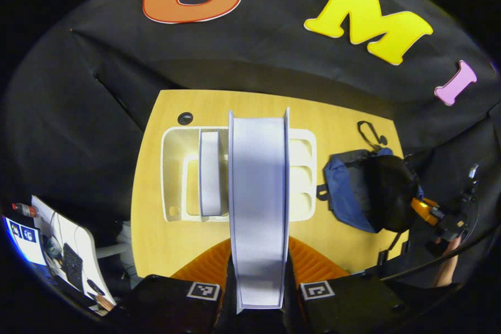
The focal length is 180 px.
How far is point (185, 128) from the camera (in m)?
0.352
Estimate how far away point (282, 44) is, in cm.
37.3
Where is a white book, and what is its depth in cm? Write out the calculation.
Pixel: (257, 134)
Edges: (229, 209), (288, 209)
Span in the image = 288 - 229 = 59 px
Actual span ≈ 3.7 cm
Depth = focal length · actual span / span in the image = 180 · 3.7 / 59 = 11.3 cm
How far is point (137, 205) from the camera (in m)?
0.426
